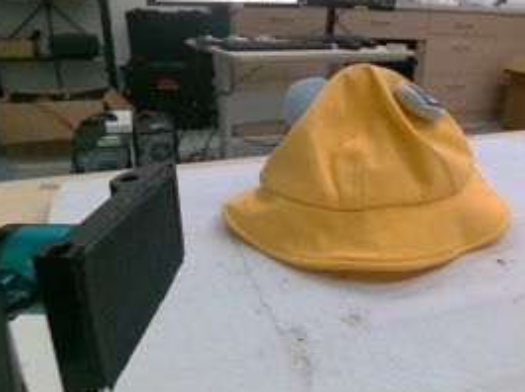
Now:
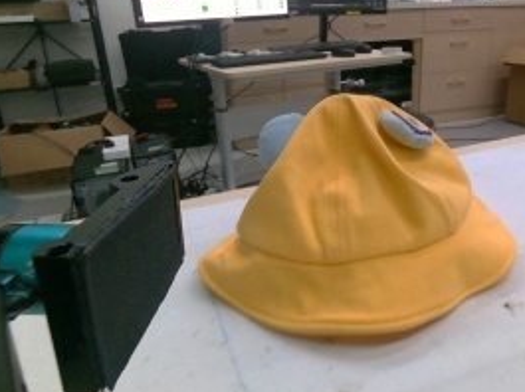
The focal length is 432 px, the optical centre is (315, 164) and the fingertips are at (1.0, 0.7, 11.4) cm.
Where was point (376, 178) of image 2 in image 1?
[390, 139]
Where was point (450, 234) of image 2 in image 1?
[453, 194]
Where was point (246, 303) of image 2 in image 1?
[266, 243]
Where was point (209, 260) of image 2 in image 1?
[231, 204]
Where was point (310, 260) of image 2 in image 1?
[327, 205]
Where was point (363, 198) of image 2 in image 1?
[378, 155]
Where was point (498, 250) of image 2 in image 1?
[494, 215]
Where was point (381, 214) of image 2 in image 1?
[393, 170]
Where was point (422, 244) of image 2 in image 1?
[429, 200]
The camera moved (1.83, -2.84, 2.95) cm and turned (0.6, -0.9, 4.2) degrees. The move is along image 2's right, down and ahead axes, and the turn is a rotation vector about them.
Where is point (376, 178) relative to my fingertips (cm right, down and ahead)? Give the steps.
Same point in image 1: (390, 139)
Lens distortion: small
Without the rotation = (390, 139) rotated by (-0.6, 0.9, -4.2) degrees = (395, 138)
Disparity in y = 138 - 178 = -40 px
Pixels from centre = 138 - 164 = -26 px
Depth = (focal length * move down - pixels from centre * move ahead) / disparity = (432 * (-2.84) - (-26) * 2.95) / (-40) = (-1226.88 - (-76.7)) / (-40) = -1150.18 / (-40) = 28.8 cm
Right of the camera = (x - centre x) * depth / focal length = (376 - 315) * 28.8 / 432 = 4.1 cm
Down from the camera = (y - centre y) * depth / focal length = (178 - 164) * 28.8 / 432 = 0.9 cm
From the fingertips = (right, down, depth) - fingertips = (4.1, 0.9, 28.8) - (1.0, 0.7, 11.4) = (3.1, 0.2, 17.4) cm
Is that point where the fingertips would close? no
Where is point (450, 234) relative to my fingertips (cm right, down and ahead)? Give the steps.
Same point in image 1: (453, 194)
Lens distortion: small
Without the rotation = (453, 194) rotated by (-0.6, 0.9, -4.2) degrees = (463, 188)
Disparity in y = 188 - 234 = -46 px
Pixels from centre = 188 - 164 = 24 px
Depth = (focal length * move down - pixels from centre * move ahead) / disparity = (432 * (-2.84) - 24 * 2.95) / (-46) = (-1226.88 - 70.8) / (-46) = -1297.68 / (-46) = 28.2 cm
Right of the camera = (x - centre x) * depth / focal length = (450 - 315) * 28.2 / 432 = 8.8 cm
Down from the camera = (y - centre y) * depth / focal length = (234 - 164) * 28.2 / 432 = 4.6 cm
From the fingertips = (right, down, depth) - fingertips = (8.8, 4.6, 28.2) - (1.0, 0.7, 11.4) = (7.8, 3.9, 16.8) cm
Is that point where the fingertips would close? no
